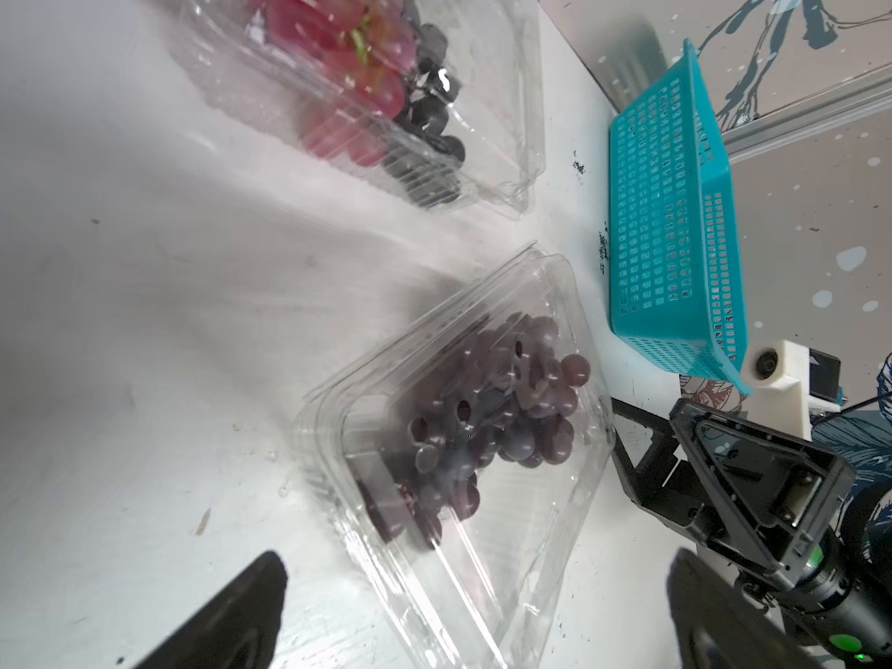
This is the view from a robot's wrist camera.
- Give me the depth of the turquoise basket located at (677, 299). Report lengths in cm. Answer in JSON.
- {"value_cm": 38.6}
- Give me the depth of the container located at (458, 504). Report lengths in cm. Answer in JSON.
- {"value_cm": 19.4}
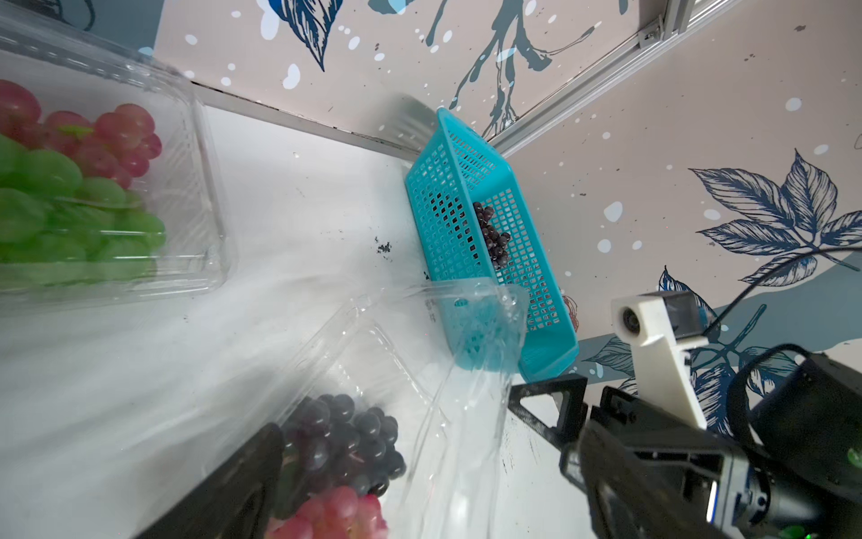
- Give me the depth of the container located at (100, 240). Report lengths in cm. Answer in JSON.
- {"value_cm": 13.1}
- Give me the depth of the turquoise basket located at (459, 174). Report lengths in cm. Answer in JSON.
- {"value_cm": 36.7}
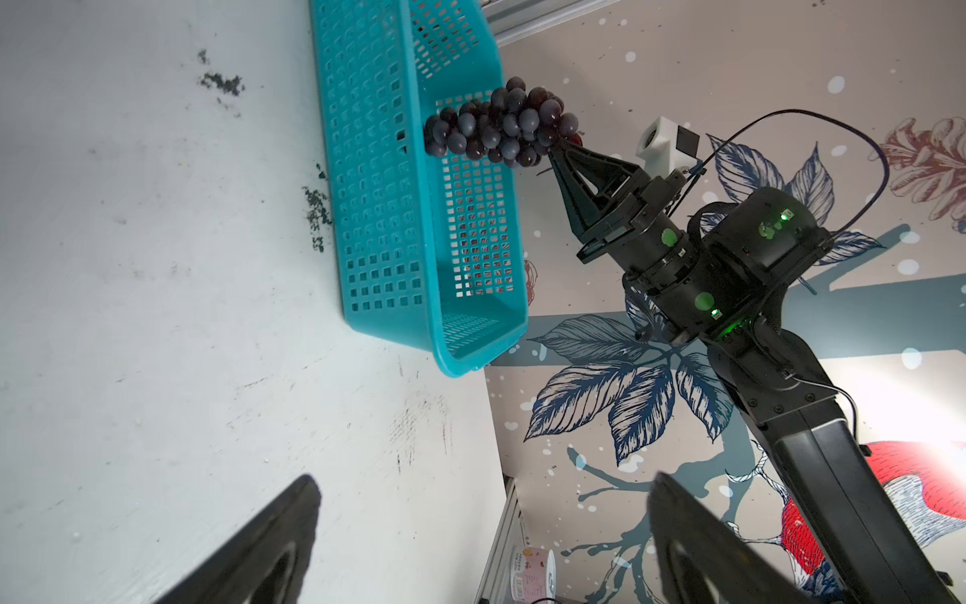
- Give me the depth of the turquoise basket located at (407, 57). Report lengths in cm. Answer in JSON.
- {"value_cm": 21.5}
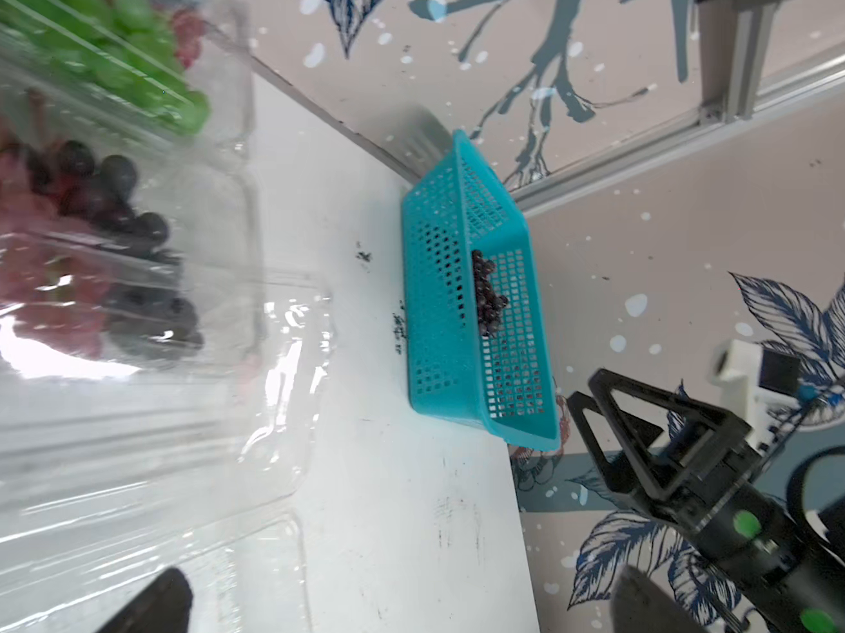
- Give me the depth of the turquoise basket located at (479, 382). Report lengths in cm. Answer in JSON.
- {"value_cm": 42.5}
